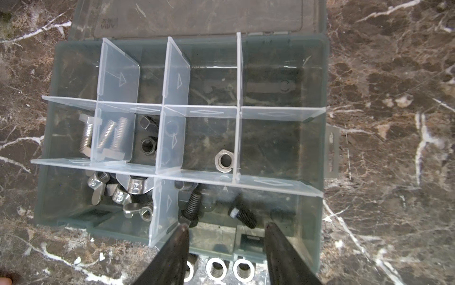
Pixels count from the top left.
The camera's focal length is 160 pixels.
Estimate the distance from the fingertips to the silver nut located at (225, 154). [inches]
4.1 inches
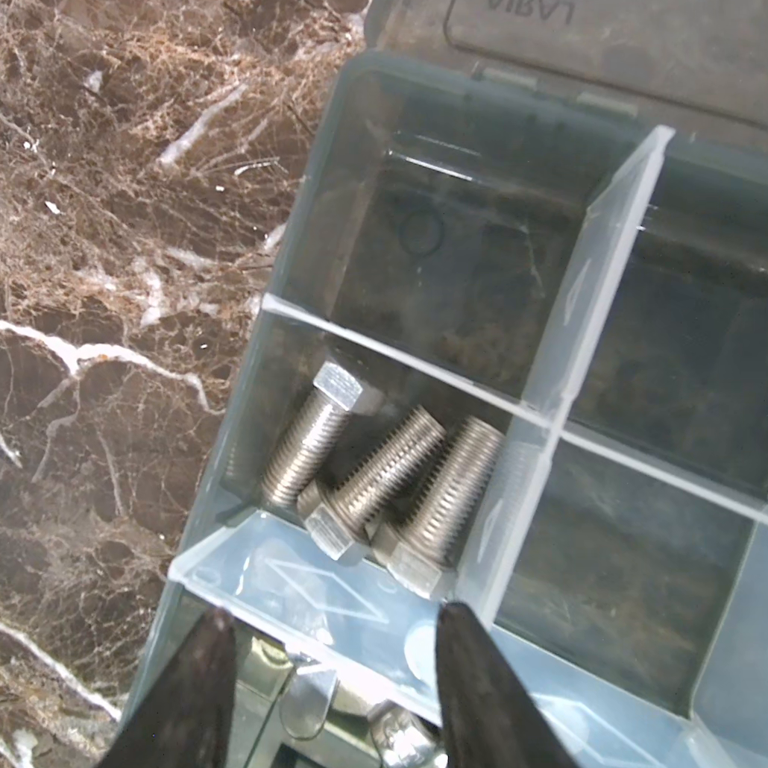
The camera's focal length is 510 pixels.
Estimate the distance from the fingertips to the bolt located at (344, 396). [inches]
2.6 inches
